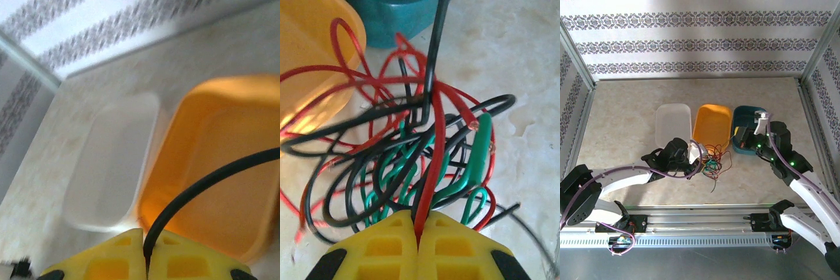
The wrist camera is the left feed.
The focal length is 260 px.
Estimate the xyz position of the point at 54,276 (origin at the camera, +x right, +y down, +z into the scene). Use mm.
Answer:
(-20, 33, 60)

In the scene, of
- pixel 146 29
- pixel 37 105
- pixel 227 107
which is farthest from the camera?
pixel 37 105

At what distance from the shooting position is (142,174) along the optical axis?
0.358m

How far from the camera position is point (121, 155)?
506 mm

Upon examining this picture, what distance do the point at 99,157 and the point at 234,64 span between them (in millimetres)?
305

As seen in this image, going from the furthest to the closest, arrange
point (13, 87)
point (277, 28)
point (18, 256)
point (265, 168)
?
point (13, 87)
point (18, 256)
point (277, 28)
point (265, 168)

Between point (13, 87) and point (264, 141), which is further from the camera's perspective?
point (13, 87)

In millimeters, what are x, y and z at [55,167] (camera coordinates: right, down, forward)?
(-210, 69, 634)

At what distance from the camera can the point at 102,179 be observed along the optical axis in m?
0.495

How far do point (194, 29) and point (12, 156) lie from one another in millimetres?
646

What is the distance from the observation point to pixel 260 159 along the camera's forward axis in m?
0.085

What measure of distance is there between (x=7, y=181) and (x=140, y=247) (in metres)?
0.824

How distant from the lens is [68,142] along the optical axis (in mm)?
660

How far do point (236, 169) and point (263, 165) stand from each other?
0.279 m

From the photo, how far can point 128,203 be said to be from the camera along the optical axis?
432mm

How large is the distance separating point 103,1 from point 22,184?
1.667 feet

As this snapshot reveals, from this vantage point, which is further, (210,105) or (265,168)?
(210,105)

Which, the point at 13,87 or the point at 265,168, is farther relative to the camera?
the point at 13,87

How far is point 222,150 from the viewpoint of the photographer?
0.378m

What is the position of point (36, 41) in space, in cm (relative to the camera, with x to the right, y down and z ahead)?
(-31.7, -30.3, 79.2)

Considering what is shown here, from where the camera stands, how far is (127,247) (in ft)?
0.245

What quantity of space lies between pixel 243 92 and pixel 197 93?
6.5 centimetres

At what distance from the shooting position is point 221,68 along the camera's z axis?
0.473 metres
